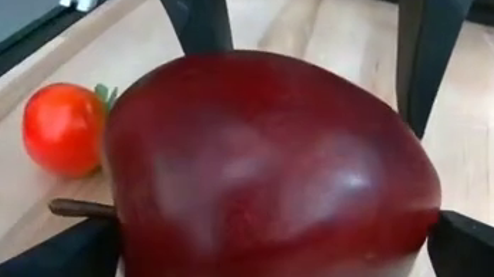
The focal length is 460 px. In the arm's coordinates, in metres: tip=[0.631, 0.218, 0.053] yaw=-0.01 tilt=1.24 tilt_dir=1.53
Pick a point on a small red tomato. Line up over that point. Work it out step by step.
Small red tomato: pixel (63, 129)
Going straight down, the gripper lands at: (286, 236)
Gap right in the image ~ -0.070 m
Gap up in the image ~ 0.053 m
Image right, in the arm's axes = (cos(yaw), sin(yaw)) = (cos(-0.01), sin(-0.01)) = (1.000, -0.010)
Image up, in the arm's axes = (-sin(yaw), cos(yaw)) = (0.010, 1.000)
Move = gap right * image right + gap up * image up = -0.070 * (1.000, -0.010) + 0.053 * (0.010, 1.000) = (-0.069, 0.054) m
New position = tip + move = (0.631, 0.218) + (-0.069, 0.054) = (0.562, 0.272) m
Distance to move = sqrt((-0.069)**2 + 0.054**2) = 0.088 m
Lined up before moving (within 0.02 m)? 0.088 >= 0.02, so no
